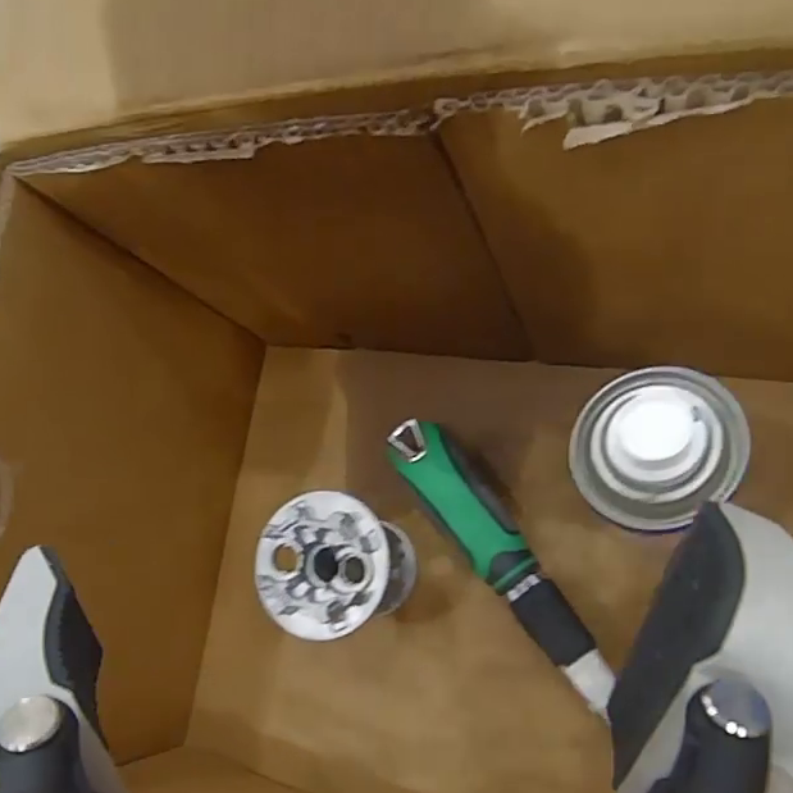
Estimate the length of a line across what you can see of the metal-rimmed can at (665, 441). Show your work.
Physical span: about 4.6 cm
Endpoints: (583, 496), (733, 397)
Span in pixels = sqrt((733 - 583)^2 + (496 - 397)^2) = 180 px
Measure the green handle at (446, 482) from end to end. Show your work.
Physical span: about 8.1 cm
Endpoints: (403, 425), (520, 579)
Span in pixels = sqrt((520 - 403)^2 + (579 - 425)^2) = 193 px
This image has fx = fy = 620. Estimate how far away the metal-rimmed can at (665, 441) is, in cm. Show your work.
Distance from the camera = focal length * physical span / span in pixels = 620 * 4.6 / 180 = 15.8 cm
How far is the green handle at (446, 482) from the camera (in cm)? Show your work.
Distance from the camera = focal length * physical span / span in pixels = 620 * 8.1 / 193 = 26.0 cm
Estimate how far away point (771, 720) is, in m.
0.071
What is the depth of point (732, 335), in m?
0.207
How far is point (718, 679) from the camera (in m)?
0.075
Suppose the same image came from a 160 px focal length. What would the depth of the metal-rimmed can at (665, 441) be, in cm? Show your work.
Distance from the camera = focal length * physical span / span in pixels = 160 * 4.6 / 180 = 4.1 cm
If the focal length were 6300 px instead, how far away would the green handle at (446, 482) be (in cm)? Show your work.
Distance from the camera = focal length * physical span / span in pixels = 6300 * 8.1 / 193 = 264.4 cm
